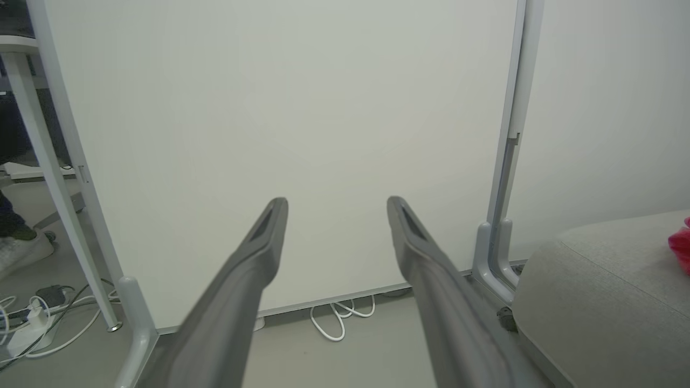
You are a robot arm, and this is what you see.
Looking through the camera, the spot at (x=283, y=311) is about 72 centimetres away.
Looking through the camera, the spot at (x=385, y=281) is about 78 centimetres away.
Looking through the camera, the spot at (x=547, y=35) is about 65 centimetres away.
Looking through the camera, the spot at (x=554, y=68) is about 68 centimetres away.
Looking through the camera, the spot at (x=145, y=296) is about 63 centimetres away.
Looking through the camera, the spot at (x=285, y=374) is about 62 centimetres away.
